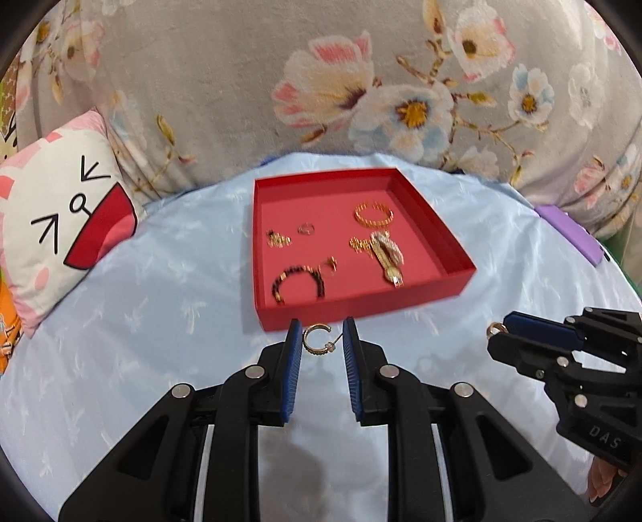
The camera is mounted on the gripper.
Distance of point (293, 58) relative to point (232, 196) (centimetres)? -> That's roughly 27.5 centimetres.
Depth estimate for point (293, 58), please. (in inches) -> The camera is 11.8 inches from point (293, 58).
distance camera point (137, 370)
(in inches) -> 7.4 inches from the camera.
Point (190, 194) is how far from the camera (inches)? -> It's 17.2 inches away.
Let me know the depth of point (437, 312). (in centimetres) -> The depth is 25.5 centimetres.
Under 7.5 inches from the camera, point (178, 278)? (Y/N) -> N
